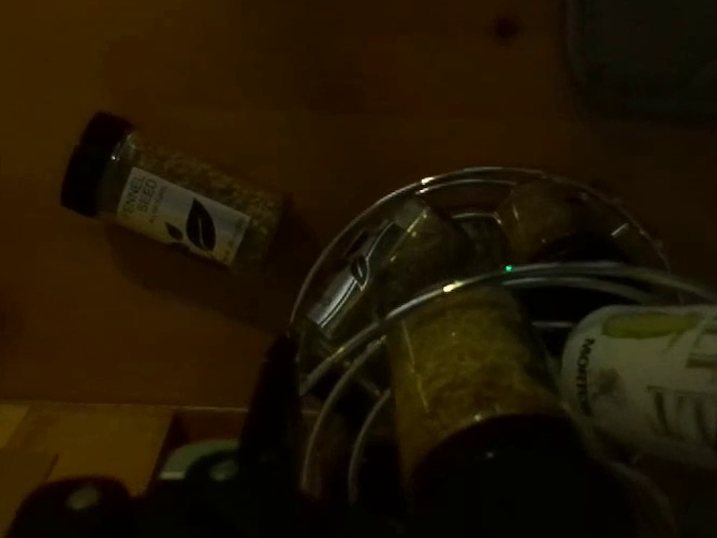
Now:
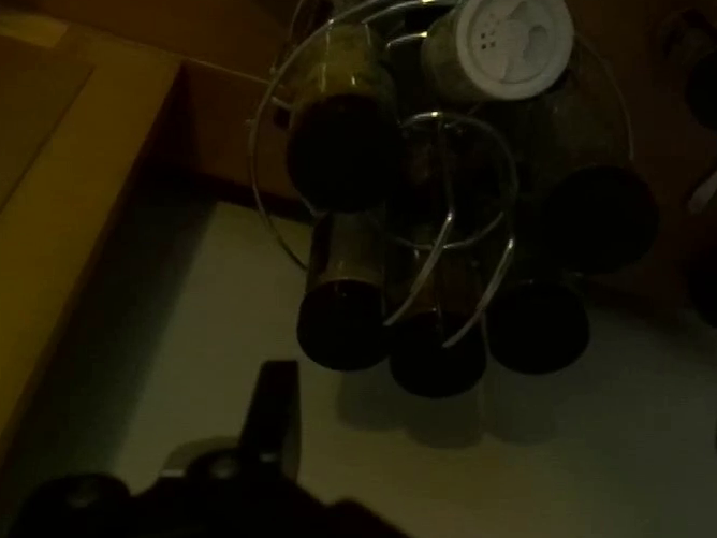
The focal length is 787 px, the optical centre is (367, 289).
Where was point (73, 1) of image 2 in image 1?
[30, 377]
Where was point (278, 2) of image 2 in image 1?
[274, 316]
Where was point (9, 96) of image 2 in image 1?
out of view
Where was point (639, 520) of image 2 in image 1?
out of view
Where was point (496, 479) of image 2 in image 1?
out of view
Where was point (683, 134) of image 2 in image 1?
out of view
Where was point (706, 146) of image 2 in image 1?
out of view
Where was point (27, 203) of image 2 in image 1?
out of view
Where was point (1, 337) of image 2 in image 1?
out of view
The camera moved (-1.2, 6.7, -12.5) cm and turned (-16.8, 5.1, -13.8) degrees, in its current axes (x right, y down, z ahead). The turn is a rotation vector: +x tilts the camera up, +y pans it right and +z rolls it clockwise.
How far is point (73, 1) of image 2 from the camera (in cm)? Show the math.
Match in image 1: (30, 377)
Lens distortion: small
Corrected for the turn = (30, 377) rotated by (16.8, -5.1, 13.8) degrees = (-50, 46)
Shift in x = -50 − 73 = -123 px
Pixels from centre = -50 − 367 = -417 px
Depth = (focal length × move right − pixels from centre × move ahead) ÷ shift = (787 × (-1.2) − (-417) × (-12.5)) ÷ (-123) = (-944.4 − 5212.5) ÷ (-123) = -6156.9 ÷ (-123) = 50.1 cm
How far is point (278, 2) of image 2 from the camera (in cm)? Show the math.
Match in image 1: (274, 316)
Lens distortion: small
Corrected for the turn = (274, 316) rotated by (16.8, -5.1, 13.8) degrees = (222, 48)
Shift in x = 222 − 278 = -56 px
Pixels from centre = 222 − 367 = -145 px
Depth = (focal length × move right − pixels from centre × move ahead) ÷ shift = (787 × (-1.2) − (-145) × (-12.5)) ÷ (-56) = (-944.4 − 1812.5) ÷ (-56) = -2756.9 ÷ (-56) = 49.2 cm
